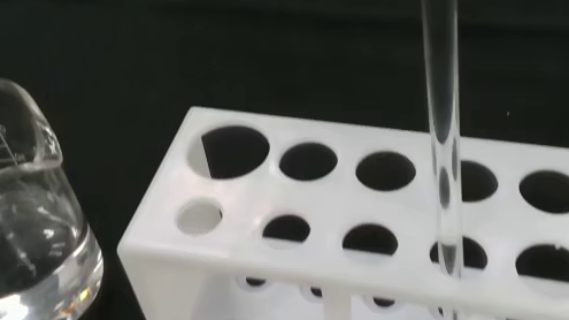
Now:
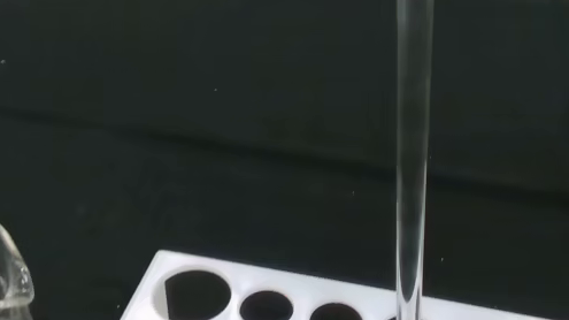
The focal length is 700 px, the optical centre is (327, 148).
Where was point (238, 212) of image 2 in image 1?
[285, 78]
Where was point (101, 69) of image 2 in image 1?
out of view
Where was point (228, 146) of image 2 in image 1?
[272, 12]
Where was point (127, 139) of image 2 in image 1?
[166, 12]
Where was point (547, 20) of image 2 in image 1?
out of view
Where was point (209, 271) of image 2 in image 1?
[247, 126]
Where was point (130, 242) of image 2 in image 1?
[175, 114]
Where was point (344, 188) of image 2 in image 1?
[398, 46]
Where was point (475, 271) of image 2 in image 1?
[546, 123]
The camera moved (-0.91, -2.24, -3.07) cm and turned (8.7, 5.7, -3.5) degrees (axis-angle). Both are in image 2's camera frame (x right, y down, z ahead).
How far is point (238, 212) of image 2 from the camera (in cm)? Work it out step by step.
Same point in image 1: (285, 78)
Lens distortion: small
Corrected for the turn = (285, 78) rotated by (-8.7, -5.7, 3.5) degrees = (216, 180)
Disparity in y = 180 - 212 = -32 px
Pixels from centre = 180 - 148 = 32 px
Depth = (focal length · move down - pixels from centre · move ahead) / disparity = (700 · (-2.24) - 32 · (-3.07)) / (-32) = (-1568 - (-98.24)) / (-32) = -1469.76 / (-32) = 45.9 cm
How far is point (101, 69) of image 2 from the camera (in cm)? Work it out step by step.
Same point in image 1: out of view, so can't triangulate
Estimated depth ≈ 58.2 cm
